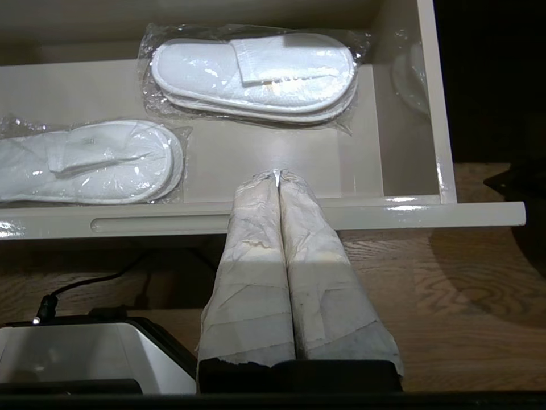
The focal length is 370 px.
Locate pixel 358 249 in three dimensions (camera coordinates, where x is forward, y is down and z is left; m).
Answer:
(0.874, 0.103, -0.195)

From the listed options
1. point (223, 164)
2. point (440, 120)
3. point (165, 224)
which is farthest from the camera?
point (223, 164)

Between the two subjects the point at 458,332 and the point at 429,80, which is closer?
the point at 429,80

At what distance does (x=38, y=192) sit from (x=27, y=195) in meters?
0.01

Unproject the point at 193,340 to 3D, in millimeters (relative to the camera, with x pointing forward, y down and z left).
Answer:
(829, 312, 184)

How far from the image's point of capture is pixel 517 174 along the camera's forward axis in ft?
2.76

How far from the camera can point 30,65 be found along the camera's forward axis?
50.9 cm

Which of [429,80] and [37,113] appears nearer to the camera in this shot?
[429,80]

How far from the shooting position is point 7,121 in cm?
48.2

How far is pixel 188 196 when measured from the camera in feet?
1.59

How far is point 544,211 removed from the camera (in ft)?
2.99

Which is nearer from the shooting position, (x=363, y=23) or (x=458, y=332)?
(x=363, y=23)

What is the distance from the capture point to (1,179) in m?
0.44

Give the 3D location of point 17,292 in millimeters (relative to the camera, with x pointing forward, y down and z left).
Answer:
(823, 210, 610)

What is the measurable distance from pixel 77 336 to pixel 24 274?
1.238ft

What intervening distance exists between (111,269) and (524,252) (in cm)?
96.7

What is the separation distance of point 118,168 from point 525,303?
0.92 m

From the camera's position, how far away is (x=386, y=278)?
34.10 inches

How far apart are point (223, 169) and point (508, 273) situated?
0.75 m

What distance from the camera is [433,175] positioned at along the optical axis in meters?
0.36

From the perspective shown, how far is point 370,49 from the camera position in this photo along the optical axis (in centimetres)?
52.5

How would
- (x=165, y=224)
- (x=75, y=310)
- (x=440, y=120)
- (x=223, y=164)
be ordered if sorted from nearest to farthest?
(x=165, y=224), (x=440, y=120), (x=223, y=164), (x=75, y=310)

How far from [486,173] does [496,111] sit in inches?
6.27
